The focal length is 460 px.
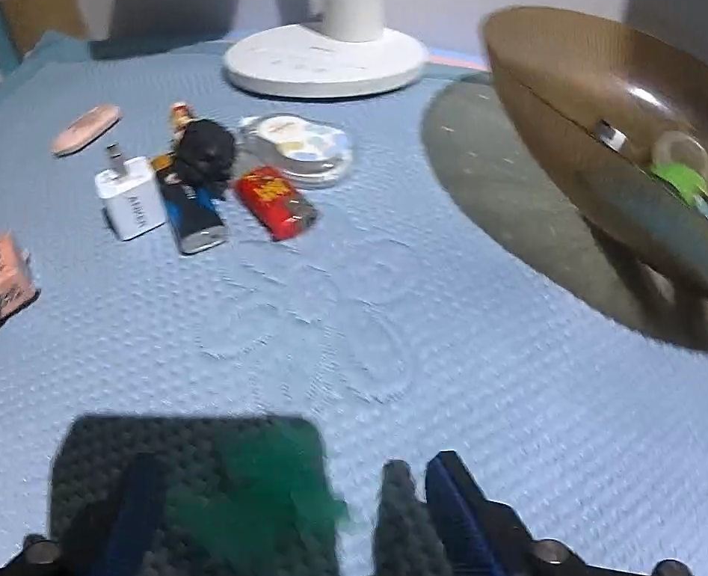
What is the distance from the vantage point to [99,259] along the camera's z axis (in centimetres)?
20.1

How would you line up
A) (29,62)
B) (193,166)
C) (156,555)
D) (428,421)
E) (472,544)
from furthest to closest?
(29,62)
(193,166)
(428,421)
(156,555)
(472,544)

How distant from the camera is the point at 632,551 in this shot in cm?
11.7

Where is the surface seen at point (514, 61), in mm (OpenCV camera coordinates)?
(106, -145, 256)

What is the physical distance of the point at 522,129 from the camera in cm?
19.3

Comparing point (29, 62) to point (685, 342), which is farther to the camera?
point (29, 62)

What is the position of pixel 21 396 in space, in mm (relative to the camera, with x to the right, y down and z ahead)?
(-137, 43, 150)

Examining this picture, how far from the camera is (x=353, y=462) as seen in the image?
5.57 inches

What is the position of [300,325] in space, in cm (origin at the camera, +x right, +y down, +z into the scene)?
(-2.1, 1.5, 17.7)

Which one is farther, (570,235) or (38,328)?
(570,235)

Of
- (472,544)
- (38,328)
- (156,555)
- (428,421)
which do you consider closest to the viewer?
(472,544)

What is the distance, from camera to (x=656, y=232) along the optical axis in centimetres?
14.4

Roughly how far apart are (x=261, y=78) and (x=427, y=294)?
7.88 inches

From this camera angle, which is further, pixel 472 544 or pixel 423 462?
pixel 423 462

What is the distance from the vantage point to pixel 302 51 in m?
0.323

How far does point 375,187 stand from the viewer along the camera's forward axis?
0.235m

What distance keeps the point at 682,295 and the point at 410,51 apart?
0.255 m

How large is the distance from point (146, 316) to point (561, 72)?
313 millimetres

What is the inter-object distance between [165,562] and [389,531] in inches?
2.81

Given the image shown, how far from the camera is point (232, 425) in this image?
0.149m

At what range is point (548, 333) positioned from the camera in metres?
0.176

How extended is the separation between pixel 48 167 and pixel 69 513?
0.802 ft

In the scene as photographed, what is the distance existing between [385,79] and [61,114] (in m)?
0.265
